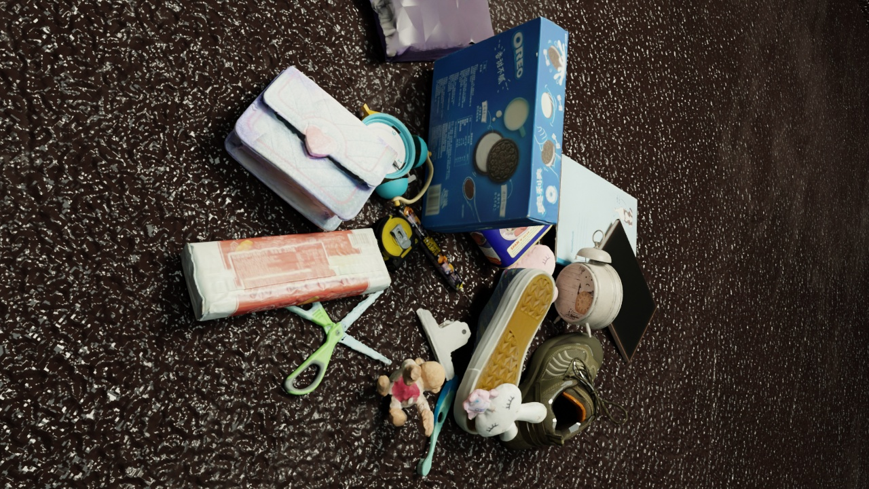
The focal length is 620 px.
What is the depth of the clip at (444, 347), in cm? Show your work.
Endpoints: (420, 308), (449, 380)
Physical span ≈ 10.2 cm
Apparent span = √((449 - 420)² + (380 - 308)²) = 78 px
Distance from the camera = focal length × physical span / apparent span = 620 × 10.2 / 78 = 81.1 cm
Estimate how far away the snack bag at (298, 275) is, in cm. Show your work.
Endpoints: (186, 285), (380, 252)
Physical span ≈ 21.3 cm
Apparent span = √((380 - 186)² + (285 - 252)²) = 197 px
Distance from the camera = focal length × physical span / apparent span = 620 × 21.3 / 197 = 67.0 cm
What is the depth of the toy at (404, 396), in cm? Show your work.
Endpoints: (426, 361), (426, 436)
Physical span ≈ 9.1 cm
Apparent span = 436 - 361 = 75 px
Distance from the camera = focal length × physical span / apparent span = 620 × 9.1 / 75 = 75.2 cm
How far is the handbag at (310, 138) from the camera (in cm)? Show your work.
Endpoints: (252, 102), (368, 198)
Physical span ≈ 16.7 cm
Apparent span = √((368 - 252)² + (198 - 102)²) = 151 px
Distance from the camera = focal length × physical span / apparent span = 620 × 16.7 / 151 = 68.6 cm
